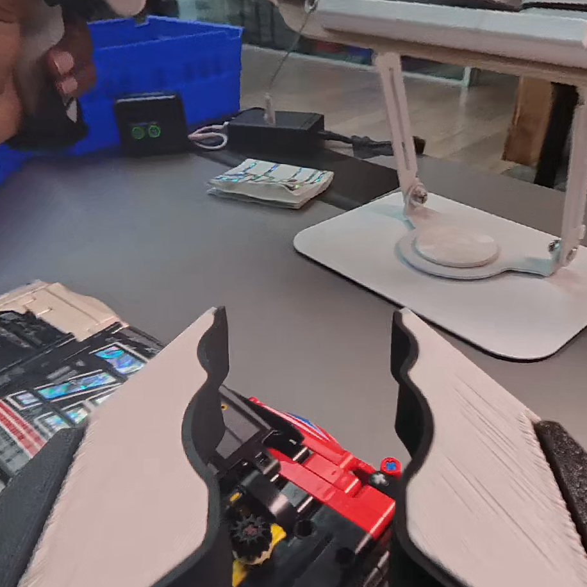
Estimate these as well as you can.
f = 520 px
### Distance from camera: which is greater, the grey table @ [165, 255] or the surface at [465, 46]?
the grey table @ [165, 255]

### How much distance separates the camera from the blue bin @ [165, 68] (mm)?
682 millimetres

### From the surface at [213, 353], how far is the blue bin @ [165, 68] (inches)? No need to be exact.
25 inches

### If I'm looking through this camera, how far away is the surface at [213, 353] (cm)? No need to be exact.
12 centimetres

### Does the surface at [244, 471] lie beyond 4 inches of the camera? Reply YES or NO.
YES

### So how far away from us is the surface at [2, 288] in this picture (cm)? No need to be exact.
39 centimetres

